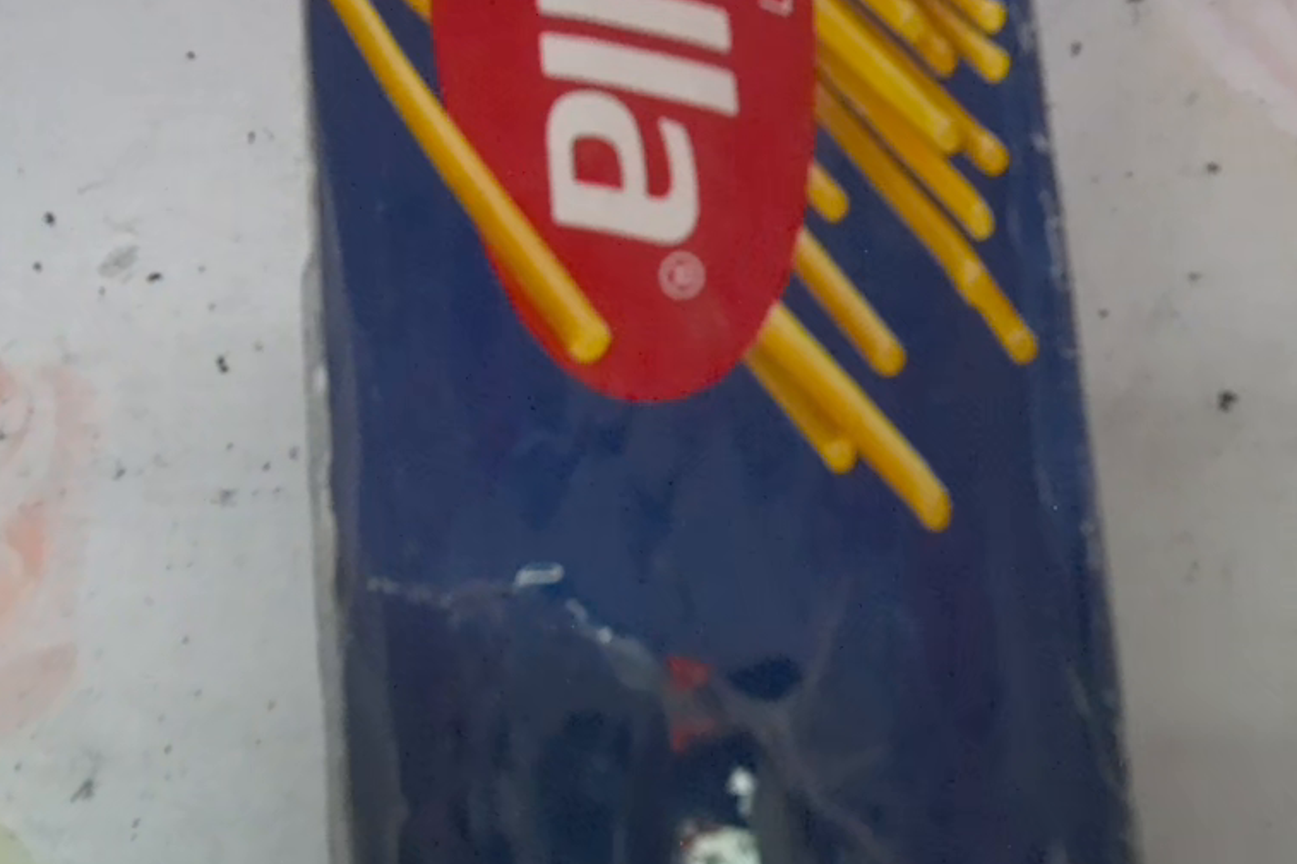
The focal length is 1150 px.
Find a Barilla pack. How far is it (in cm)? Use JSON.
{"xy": [742, 847], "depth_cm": 7.8}
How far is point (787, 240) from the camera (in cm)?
9.0
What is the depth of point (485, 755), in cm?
8.0
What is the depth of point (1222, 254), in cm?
12.8
